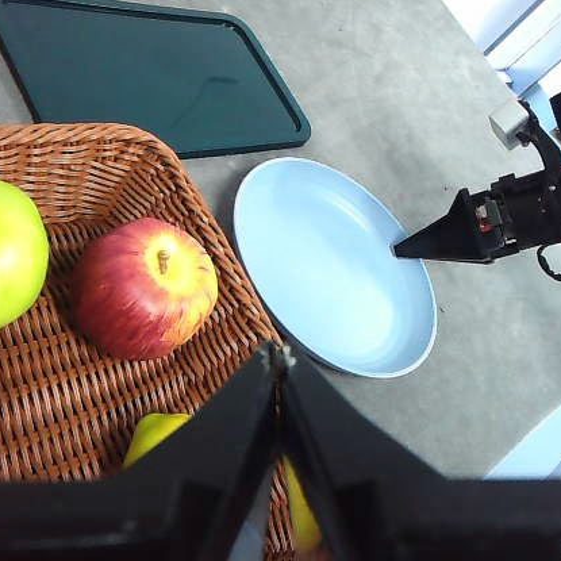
Measured in the wrist cam image, the brown wicker basket at (x=29, y=404)'s vertical distance from the end effector's aim line is 4.4in down.
The approach depth from the fingertips to the brown wicker basket at (x=29, y=404) is about 5.6in.
From the hand's current position, the brown wicker basket at (x=29, y=404) is to the left.
Relative to my fingers, the blue plate at (x=314, y=235) is on my right.
